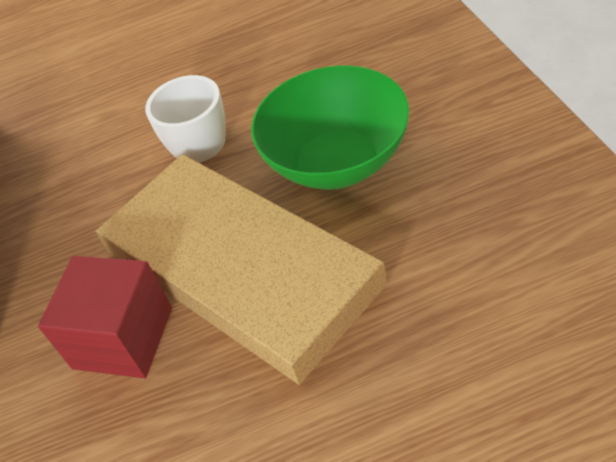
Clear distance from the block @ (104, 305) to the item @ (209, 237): 0.5 centimeters
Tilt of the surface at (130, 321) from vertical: 0 deg
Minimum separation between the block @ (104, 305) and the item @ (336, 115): 9.4 centimeters
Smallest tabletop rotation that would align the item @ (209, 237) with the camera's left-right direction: 40 deg
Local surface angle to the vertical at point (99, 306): 90 deg
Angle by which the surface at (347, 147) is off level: 0 deg
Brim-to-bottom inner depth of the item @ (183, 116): 3.5 centimeters
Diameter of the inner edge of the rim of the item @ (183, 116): 4.5 centimeters
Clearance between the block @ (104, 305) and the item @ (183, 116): 11.1 centimeters
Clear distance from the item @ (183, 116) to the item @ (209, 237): 0.7 centimeters
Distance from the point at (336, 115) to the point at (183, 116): 11.1 centimeters
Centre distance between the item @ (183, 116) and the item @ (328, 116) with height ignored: 10.4 centimeters
